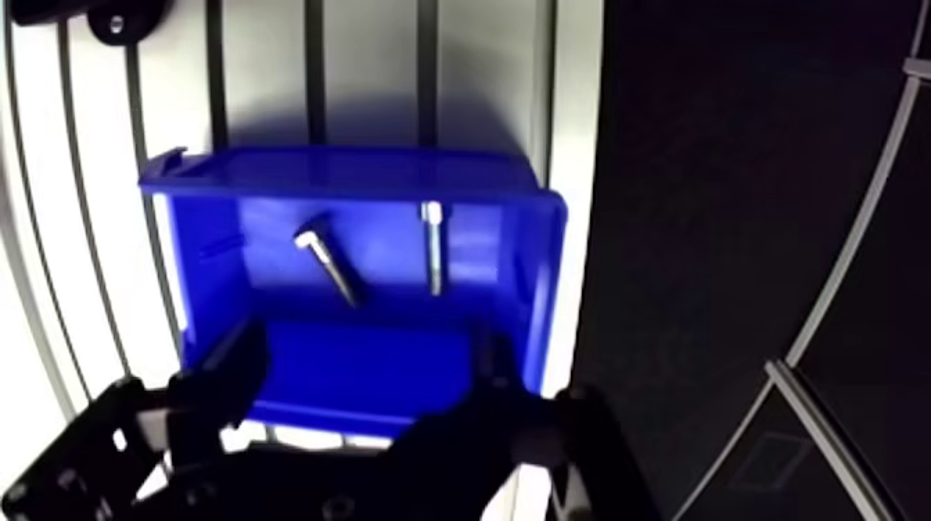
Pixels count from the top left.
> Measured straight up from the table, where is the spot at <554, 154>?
0 centimetres
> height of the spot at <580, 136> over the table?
0 centimetres
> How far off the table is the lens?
23 centimetres
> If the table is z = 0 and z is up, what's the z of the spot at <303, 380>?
5 centimetres
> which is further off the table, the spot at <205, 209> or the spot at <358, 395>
the spot at <358, 395>
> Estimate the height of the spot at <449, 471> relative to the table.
16 centimetres
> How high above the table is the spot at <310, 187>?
7 centimetres
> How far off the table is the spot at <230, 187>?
7 centimetres
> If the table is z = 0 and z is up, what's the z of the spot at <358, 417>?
7 centimetres
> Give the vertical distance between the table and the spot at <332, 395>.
6 centimetres
